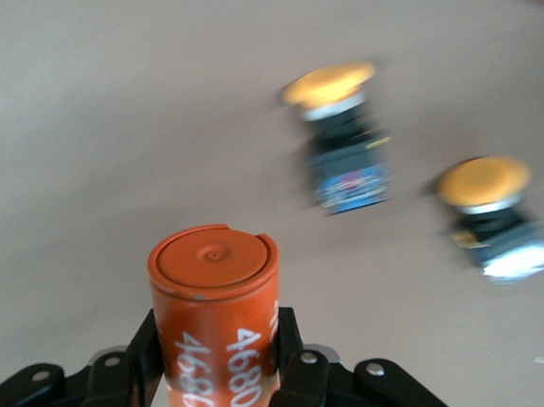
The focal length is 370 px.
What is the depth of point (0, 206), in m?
0.243
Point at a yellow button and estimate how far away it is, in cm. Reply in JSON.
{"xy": [483, 180], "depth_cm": 21.0}
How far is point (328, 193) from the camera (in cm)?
20.8
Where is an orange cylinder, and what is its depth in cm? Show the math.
Location: (214, 274)
Edges: (156, 318), (277, 318)
Apparent size = 277 - 156 = 121 px
True size ≈ 4.0 cm
Distance from the camera = focal length · true size / apparent size = 370 · 4.0 / 121 = 12.2 cm
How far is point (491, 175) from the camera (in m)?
0.210
